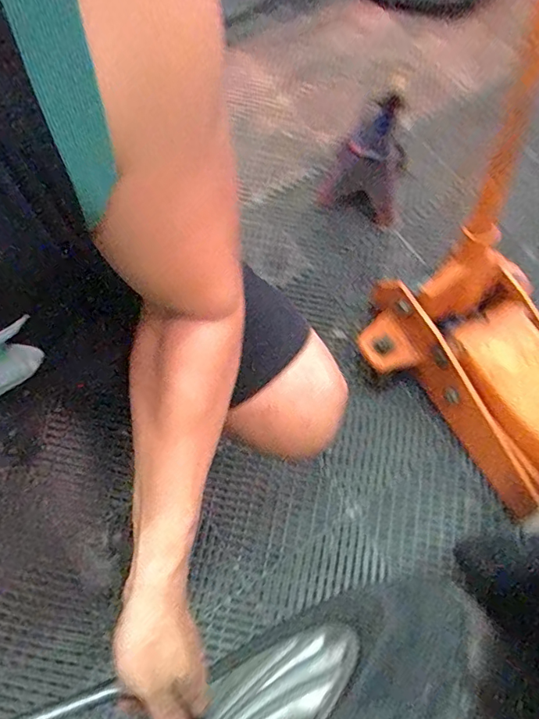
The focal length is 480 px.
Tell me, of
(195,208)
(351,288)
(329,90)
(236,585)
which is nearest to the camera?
(195,208)

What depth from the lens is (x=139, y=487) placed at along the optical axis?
0.409 meters

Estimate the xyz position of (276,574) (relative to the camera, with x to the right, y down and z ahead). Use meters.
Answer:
(0.010, 0.328, 0.738)

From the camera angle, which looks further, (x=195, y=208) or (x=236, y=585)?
(x=236, y=585)

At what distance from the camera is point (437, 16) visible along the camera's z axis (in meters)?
1.439

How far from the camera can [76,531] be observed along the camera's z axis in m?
0.753

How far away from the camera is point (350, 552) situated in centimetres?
76.2

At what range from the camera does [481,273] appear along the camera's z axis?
778mm

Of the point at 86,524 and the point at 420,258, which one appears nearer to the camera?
the point at 86,524

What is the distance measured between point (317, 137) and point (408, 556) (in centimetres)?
90.5

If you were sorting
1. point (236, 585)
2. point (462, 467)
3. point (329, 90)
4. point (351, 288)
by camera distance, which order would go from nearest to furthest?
1. point (236, 585)
2. point (462, 467)
3. point (351, 288)
4. point (329, 90)

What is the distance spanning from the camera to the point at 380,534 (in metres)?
0.777

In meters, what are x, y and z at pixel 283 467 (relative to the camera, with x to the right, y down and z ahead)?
(0.024, 0.180, 0.803)

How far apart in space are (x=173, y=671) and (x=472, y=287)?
2.260 feet

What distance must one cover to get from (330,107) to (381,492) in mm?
899

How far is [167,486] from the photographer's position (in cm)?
38.9

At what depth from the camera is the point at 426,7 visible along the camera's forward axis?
4.890 ft

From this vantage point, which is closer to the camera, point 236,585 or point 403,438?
point 236,585

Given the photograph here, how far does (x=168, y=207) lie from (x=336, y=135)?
947 mm

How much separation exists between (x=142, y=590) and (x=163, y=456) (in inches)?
4.17

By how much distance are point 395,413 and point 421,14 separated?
1.356m

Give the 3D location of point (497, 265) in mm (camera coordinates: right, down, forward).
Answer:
(378, -156, 802)

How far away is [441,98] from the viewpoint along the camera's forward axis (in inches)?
54.43
